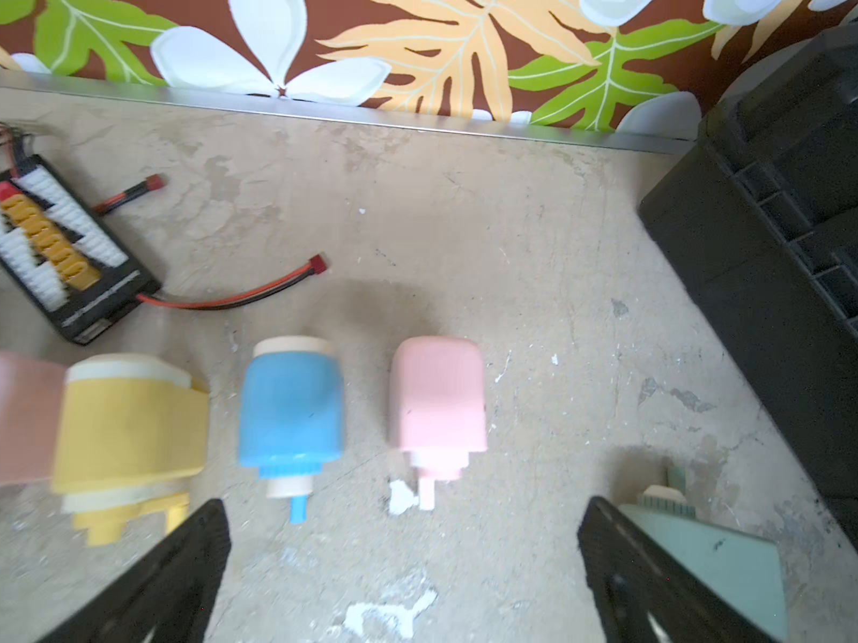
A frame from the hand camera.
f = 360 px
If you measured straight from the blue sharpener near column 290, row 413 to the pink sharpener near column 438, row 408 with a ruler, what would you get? 8.0 centimeters or so.
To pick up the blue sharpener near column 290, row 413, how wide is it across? 5.5 centimeters wide.
